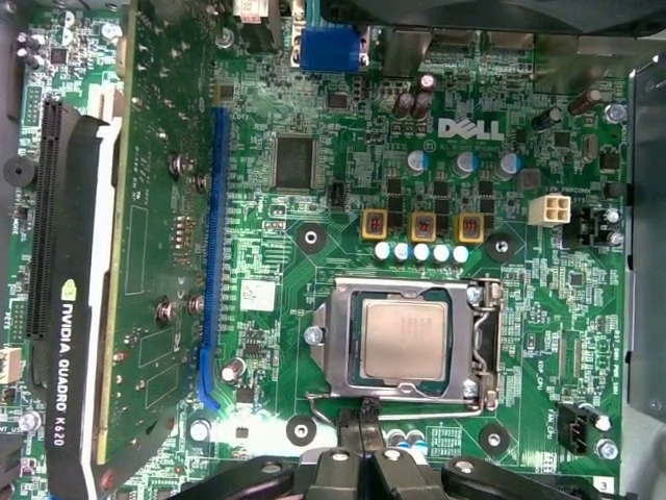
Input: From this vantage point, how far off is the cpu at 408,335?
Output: 6.1 inches
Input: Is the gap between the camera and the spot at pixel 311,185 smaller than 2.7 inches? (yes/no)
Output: no
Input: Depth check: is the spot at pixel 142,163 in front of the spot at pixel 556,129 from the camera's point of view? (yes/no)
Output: yes
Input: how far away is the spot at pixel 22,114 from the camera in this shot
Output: 6.4 inches
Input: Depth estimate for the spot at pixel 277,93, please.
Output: 6.5 inches
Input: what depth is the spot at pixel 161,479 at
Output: 6.2 inches
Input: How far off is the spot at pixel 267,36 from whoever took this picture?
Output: 6.0 inches
